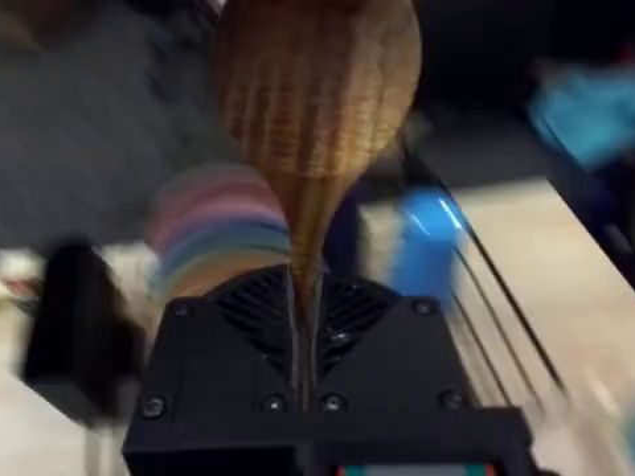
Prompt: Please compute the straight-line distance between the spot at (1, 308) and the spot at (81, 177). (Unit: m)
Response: Roughly 1.72 m.

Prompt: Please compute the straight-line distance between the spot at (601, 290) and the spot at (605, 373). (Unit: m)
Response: Roughly 0.12 m.

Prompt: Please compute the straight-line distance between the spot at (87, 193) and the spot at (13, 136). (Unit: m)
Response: Roughly 0.63 m.

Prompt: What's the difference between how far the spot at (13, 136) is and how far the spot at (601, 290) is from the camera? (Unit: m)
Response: The spot at (13, 136) sits 1.68 m further back.

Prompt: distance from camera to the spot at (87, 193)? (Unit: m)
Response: 2.06 m or so.

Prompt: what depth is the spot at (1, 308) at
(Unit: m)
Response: Around 0.58 m.

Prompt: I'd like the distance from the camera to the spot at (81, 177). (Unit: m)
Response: About 2.12 m from the camera.

